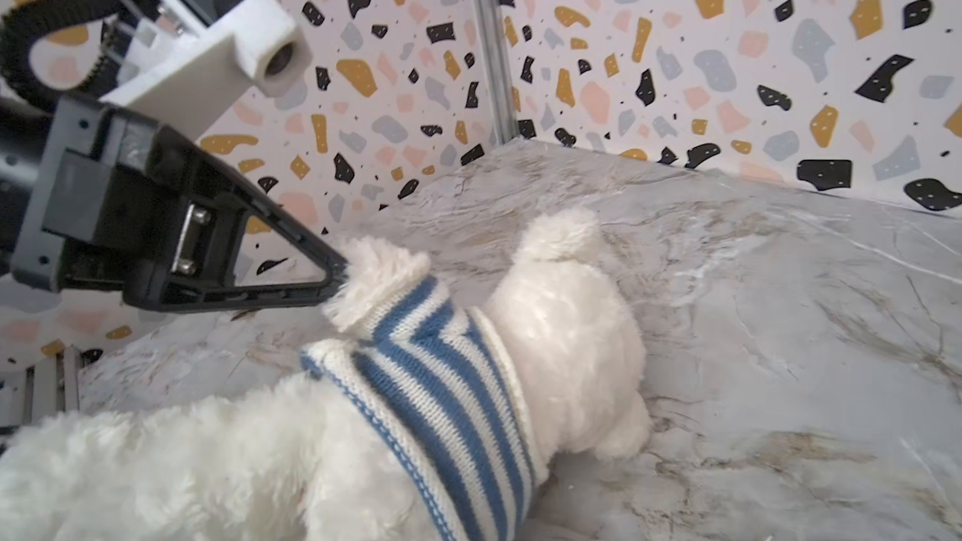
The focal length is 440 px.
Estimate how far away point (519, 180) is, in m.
0.664
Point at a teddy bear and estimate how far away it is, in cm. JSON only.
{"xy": [248, 498], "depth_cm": 16.5}
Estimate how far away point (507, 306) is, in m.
0.238
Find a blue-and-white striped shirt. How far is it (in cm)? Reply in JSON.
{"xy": [427, 376], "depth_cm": 19.0}
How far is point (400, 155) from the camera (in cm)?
74.1
